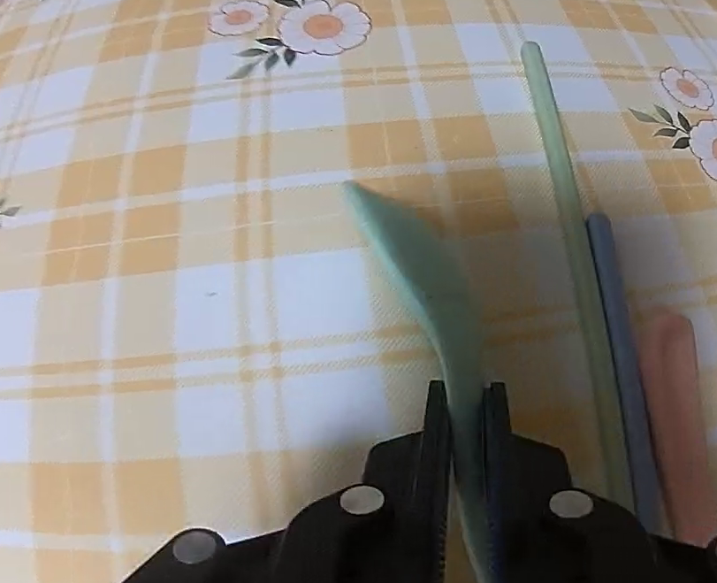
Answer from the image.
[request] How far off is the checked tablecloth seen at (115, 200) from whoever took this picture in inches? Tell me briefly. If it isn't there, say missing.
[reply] About 6.6 inches from the camera.
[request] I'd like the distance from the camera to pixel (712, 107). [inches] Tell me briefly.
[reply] Approximately 7.4 inches.
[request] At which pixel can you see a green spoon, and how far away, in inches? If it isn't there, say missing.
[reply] (420, 262), 5.8 inches
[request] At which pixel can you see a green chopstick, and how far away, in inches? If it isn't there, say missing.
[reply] (568, 199), 6.5 inches
